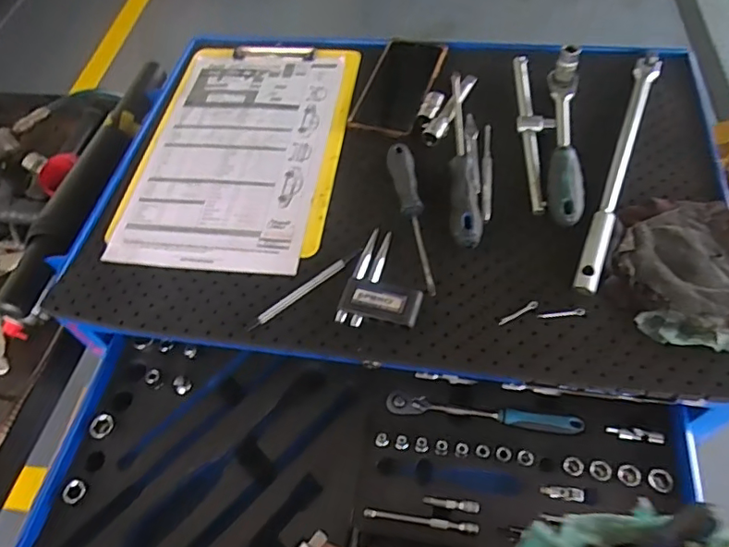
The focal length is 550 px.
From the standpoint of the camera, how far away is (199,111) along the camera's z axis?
27.24 inches

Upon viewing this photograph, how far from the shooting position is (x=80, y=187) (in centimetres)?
66.6

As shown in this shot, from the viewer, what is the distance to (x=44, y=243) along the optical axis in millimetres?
632

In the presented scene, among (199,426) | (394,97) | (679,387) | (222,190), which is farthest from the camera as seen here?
(394,97)

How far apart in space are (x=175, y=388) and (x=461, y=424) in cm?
29.9

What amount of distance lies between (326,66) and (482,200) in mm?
303

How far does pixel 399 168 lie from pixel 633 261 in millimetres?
252

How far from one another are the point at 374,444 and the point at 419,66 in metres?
0.485

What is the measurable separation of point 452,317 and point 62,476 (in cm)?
40.7

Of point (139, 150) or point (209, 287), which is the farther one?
point (139, 150)

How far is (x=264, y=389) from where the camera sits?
22.36 inches

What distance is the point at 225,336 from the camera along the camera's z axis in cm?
52.1

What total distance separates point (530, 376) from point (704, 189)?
0.948 ft

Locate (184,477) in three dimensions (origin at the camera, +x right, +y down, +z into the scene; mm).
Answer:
(-173, 196, 525)

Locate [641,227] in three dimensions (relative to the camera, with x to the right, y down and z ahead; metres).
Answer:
(0.273, -0.045, 0.538)

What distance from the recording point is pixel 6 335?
68.0 cm

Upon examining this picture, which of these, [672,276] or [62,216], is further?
[62,216]

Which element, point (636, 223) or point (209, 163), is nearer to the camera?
point (636, 223)

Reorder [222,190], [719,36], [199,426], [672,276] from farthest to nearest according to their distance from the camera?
[719,36] → [222,190] → [199,426] → [672,276]

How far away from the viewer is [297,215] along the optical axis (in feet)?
1.931

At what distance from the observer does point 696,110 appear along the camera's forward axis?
62.8 cm

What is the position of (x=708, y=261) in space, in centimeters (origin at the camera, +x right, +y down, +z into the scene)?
(31.6, -1.1, 50.2)

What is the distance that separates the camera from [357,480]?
1.684 ft
